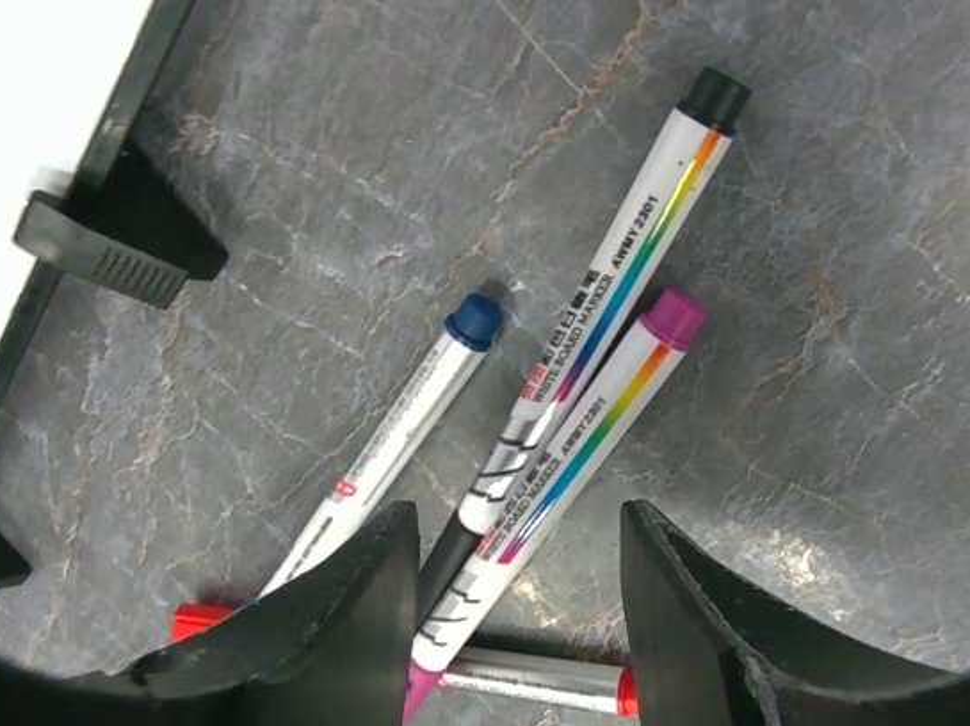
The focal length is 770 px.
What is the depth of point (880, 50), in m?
0.12
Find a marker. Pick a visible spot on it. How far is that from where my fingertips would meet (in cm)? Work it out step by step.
Where the fingertips would meet: at (522, 518), depth ~ 14.9 cm
Marker: at (696, 132), depth ~ 12.1 cm
Ahead = object depth - fingertip depth = 12.1 - 14.9 = -2.8 cm
Right of the fingertips ~ 2.8 cm
Down from the fingertips ~ -6.4 cm
Straight-line distance = sqrt(ahead**2 + right**2 + down**2) = sqrt((-2.8)**2 + 2.8**2 + (-6.4)**2) = 7.5 cm
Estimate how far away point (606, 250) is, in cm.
13.5
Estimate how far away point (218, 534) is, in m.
0.21
